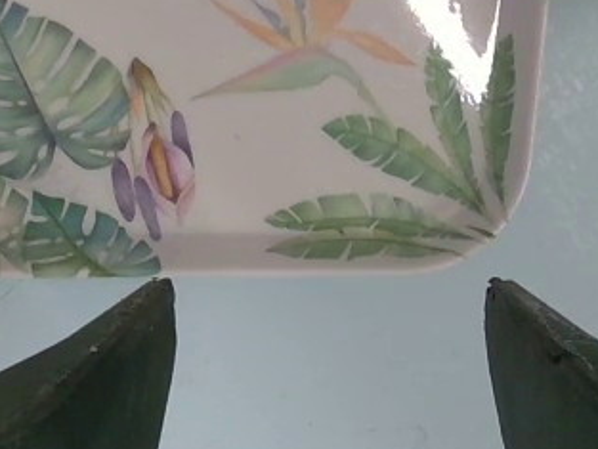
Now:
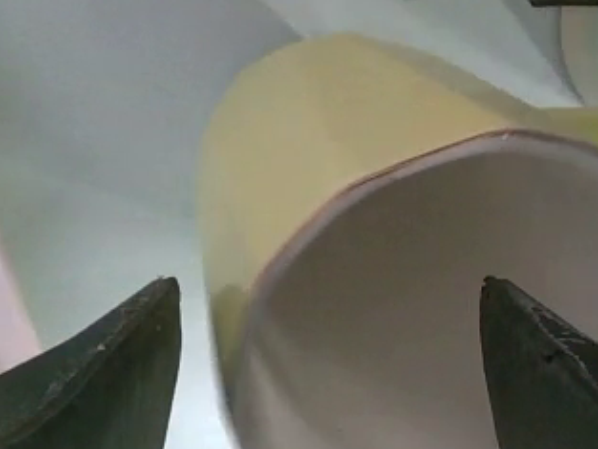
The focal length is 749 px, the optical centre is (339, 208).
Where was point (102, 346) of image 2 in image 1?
on the gripper
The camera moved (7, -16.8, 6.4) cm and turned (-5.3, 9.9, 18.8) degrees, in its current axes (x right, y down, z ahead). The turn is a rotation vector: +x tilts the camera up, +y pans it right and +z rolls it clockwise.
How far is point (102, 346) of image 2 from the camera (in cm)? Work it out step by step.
In image 1: it moves with the camera, so can't triangulate
Depth ≈ 10.7 cm
